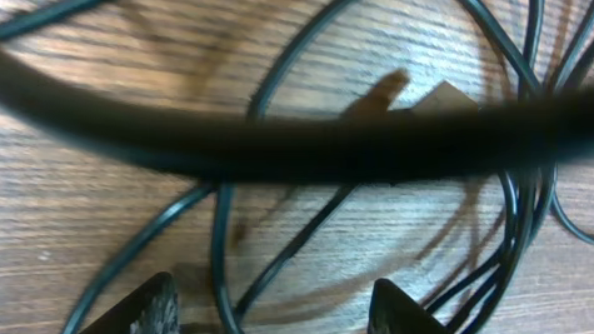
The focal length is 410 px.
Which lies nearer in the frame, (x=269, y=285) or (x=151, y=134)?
(x=151, y=134)

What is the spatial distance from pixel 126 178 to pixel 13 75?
3.0cm

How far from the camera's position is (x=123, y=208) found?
3.55 inches

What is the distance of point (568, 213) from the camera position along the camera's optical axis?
168 mm

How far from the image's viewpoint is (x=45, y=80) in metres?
0.07

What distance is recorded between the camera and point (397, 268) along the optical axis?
136mm

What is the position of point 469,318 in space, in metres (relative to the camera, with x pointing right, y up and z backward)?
(0.066, -0.058, -0.159)

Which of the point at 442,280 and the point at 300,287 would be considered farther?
the point at 442,280

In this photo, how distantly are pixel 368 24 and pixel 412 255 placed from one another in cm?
7.7

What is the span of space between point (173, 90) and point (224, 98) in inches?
0.46

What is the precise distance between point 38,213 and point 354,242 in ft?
0.27

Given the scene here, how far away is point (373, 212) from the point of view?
0.12 metres

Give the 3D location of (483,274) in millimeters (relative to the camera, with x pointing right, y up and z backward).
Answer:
(69, -40, -155)

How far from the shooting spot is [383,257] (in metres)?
0.13

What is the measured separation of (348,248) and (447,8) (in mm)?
73

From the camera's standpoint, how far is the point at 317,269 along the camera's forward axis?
0.396 feet

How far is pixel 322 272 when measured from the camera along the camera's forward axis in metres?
0.12

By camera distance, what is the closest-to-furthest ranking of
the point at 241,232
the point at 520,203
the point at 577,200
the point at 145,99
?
the point at 145,99
the point at 241,232
the point at 520,203
the point at 577,200

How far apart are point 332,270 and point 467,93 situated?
2.63 inches

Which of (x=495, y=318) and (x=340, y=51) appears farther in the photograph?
(x=495, y=318)

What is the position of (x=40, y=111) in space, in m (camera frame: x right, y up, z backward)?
(-0.050, 0.011, -0.076)

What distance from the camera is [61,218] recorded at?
85mm

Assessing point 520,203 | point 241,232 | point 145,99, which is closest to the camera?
point 145,99
